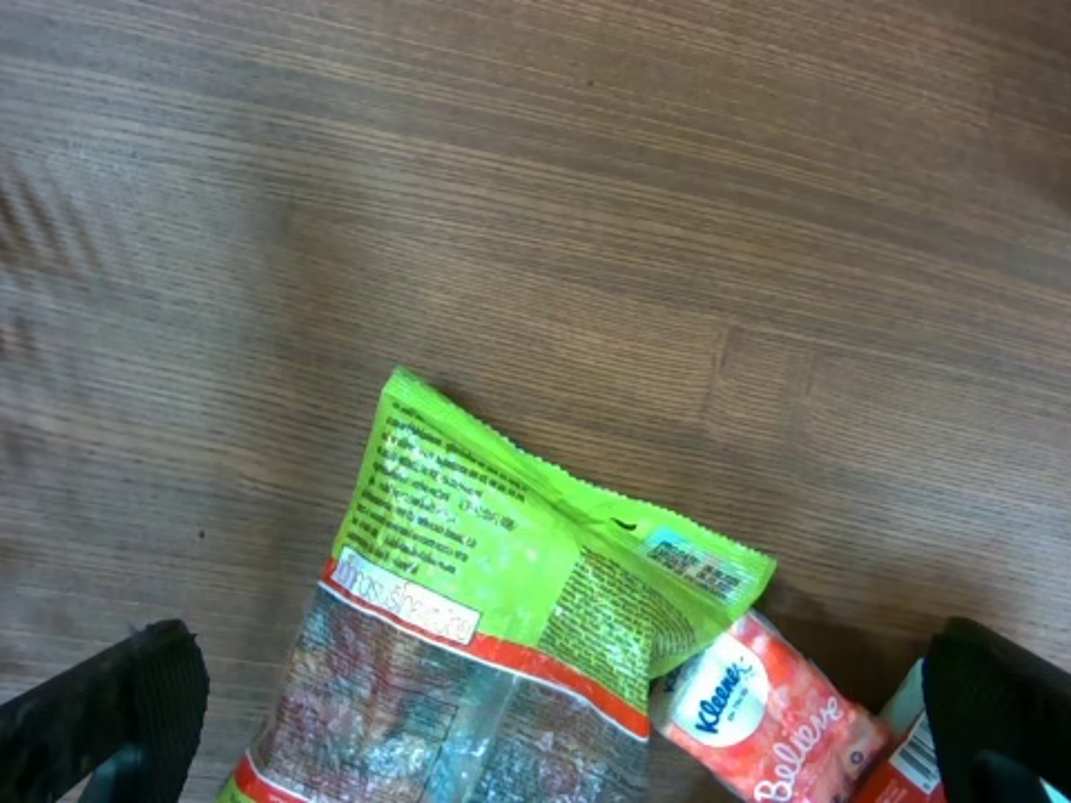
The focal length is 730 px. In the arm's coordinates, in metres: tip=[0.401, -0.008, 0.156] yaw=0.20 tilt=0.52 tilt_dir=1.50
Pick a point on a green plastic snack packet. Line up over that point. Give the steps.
Green plastic snack packet: pixel (525, 592)
Going straight down, the gripper lands at: (502, 529)
Offset right in the picture ≈ 0.007 m
Offset up in the picture ≈ -0.020 m
Picture right, in the arm's axes = (cos(yaw), sin(yaw)) = (cos(0.20), sin(0.20)) = (0.980, 0.199)
Picture up, in the arm's axes = (-sin(yaw), cos(yaw)) = (-0.199, 0.980)
Move = offset right * picture right + offset up * picture up = 0.007 * (0.980, 0.199) + (-0.020) * (-0.199, 0.980) = (0.011, -0.018) m
Goal = tip + move = (0.401, -0.008) + (0.011, -0.018) = (0.412, -0.026) m
Length of the move = sqrt(0.011^2 + (-0.018)^2) = 0.021 m
Lined up before the move (within 0.02 m)? 0.021 >= 0.02, so no
